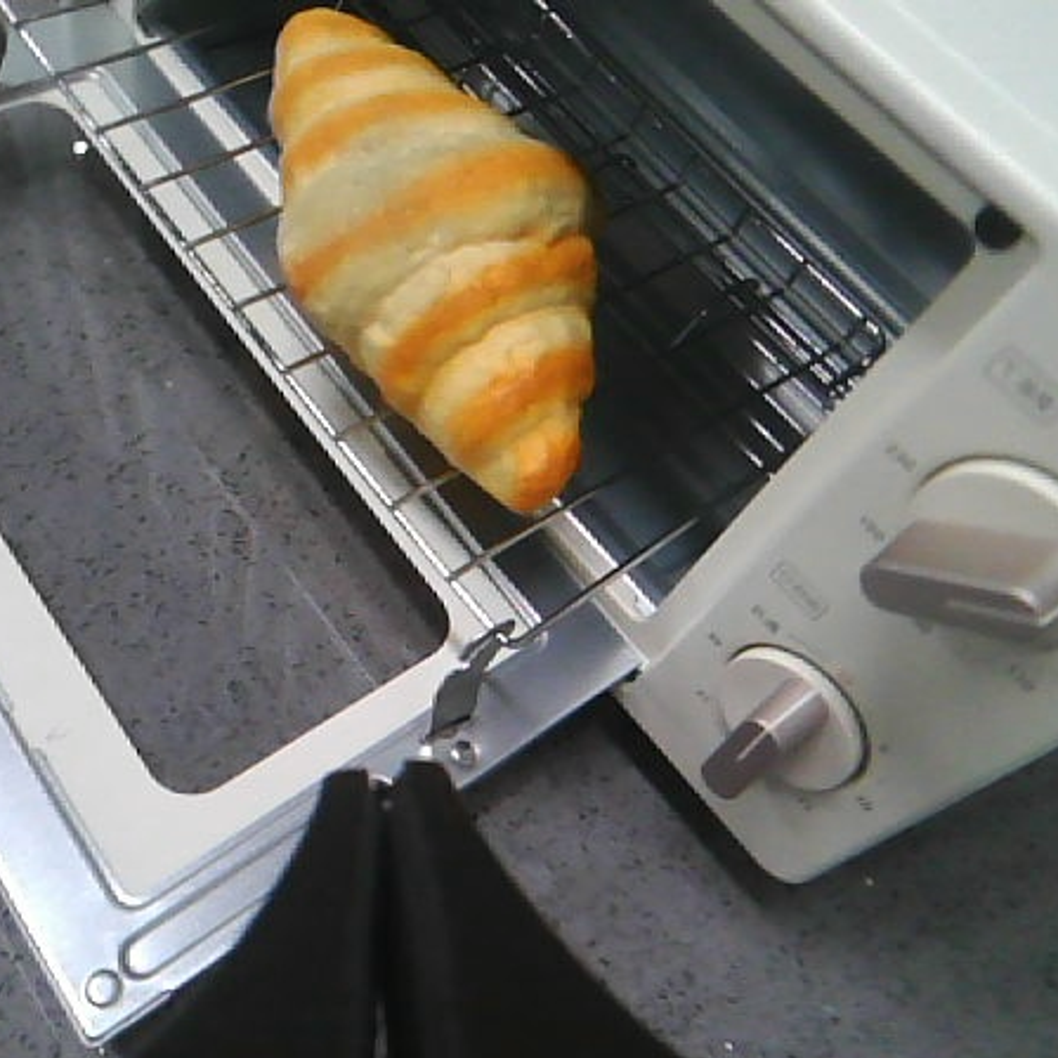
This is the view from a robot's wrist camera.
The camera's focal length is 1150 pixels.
**Width of the bread please.
A) 66 mm
B) 31 mm
C) 143 mm
D) 310 mm**
A

